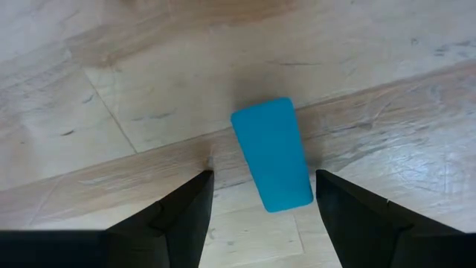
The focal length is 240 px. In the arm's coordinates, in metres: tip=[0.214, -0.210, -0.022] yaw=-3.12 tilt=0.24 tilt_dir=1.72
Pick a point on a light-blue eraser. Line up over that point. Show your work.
Light-blue eraser: at (265, 123)
Where the gripper would land: (262, 178)
Gap right in the image ≈ -0.001 m
Gap up in the image ≈ 0.035 m
Image right, in the arm's axes = (cos(yaw), sin(yaw)) = (cos(-3.12), sin(-3.12)) = (-1.000, -0.022)
Image up, in the arm's axes = (-sin(yaw), cos(yaw)) = (0.022, -1.000)
Move = gap right × image right + gap up × image up = -0.001 × (-1.000, -0.022) + 0.035 × (0.022, -1.000) = (0.002, -0.035) m
New position = tip + move = (0.214, -0.210) + (0.002, -0.035) = (0.216, -0.245) m
Distance to move = √(0.002² + (-0.035)²) = 0.035 m
Lined up already (within 0.02 m)? 0.035 ≥ 0.02, so no
